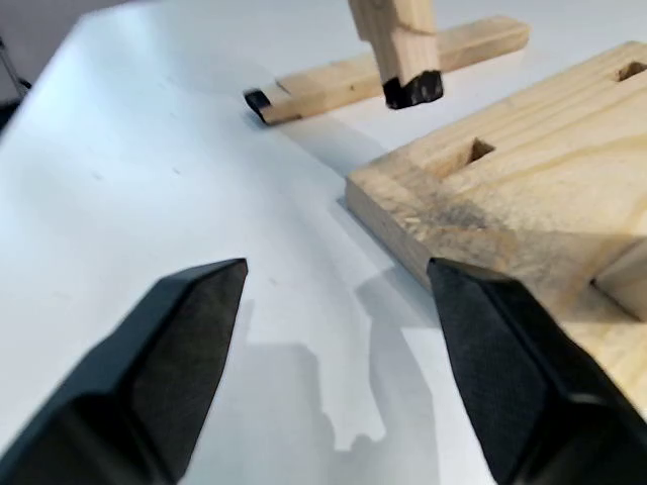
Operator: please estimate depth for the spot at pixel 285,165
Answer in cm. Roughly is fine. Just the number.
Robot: 19
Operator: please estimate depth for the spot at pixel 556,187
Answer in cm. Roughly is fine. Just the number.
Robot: 13
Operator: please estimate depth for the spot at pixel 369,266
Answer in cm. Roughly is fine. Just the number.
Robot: 14
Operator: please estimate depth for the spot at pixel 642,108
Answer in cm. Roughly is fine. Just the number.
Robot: 16
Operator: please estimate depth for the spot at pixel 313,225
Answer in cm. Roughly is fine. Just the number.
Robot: 16
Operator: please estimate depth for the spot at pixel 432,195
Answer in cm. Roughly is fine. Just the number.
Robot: 14
